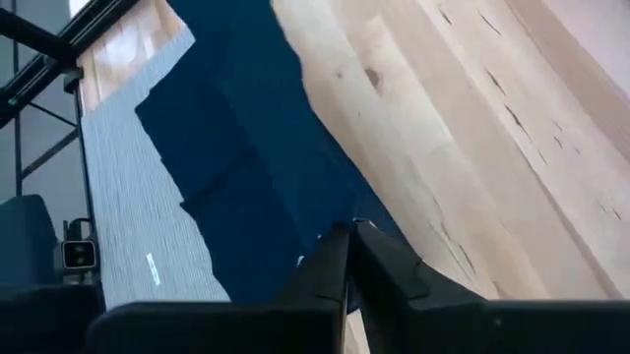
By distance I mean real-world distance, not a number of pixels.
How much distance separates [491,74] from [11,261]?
1.450 meters

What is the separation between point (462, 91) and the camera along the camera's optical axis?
32.1 centimetres

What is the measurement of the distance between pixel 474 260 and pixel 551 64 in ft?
0.638

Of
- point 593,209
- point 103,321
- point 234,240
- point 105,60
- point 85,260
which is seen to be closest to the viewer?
point 103,321

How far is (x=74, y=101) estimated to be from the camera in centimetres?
62.6

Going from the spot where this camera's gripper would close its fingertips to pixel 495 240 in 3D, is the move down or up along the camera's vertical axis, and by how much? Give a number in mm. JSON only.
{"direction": "down", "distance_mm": 36}

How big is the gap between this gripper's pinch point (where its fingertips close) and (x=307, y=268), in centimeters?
4.2

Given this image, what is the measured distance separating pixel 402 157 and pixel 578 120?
0.505 feet

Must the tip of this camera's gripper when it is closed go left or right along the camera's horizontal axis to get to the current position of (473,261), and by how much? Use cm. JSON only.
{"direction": "right", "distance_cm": 13.2}

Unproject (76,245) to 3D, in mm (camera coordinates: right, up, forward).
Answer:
(-370, -99, 484)

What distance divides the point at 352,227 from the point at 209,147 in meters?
0.394

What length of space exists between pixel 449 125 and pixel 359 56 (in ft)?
0.446

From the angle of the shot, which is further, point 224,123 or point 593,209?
point 224,123

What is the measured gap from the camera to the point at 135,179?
19.84 inches

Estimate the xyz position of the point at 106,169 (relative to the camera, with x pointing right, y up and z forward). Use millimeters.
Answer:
(-361, 19, 540)

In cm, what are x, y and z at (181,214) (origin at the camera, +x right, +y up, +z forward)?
(-19.3, -4.9, 44.9)

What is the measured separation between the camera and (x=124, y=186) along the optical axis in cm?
51.2

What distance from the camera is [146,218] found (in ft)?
1.569

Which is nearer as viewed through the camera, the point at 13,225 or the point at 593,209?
the point at 593,209

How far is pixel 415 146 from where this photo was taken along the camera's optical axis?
332 millimetres

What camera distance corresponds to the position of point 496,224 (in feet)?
0.946

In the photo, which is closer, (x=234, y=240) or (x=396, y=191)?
(x=396, y=191)

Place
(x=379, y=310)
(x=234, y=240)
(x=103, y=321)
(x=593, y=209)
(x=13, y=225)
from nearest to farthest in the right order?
1. (x=103, y=321)
2. (x=379, y=310)
3. (x=593, y=209)
4. (x=234, y=240)
5. (x=13, y=225)

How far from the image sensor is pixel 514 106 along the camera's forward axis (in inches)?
11.79

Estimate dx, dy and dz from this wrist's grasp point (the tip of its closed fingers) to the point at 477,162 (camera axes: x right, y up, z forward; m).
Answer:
(0.142, 0.035, 0.195)

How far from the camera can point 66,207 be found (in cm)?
56.9

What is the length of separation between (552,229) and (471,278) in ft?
0.262
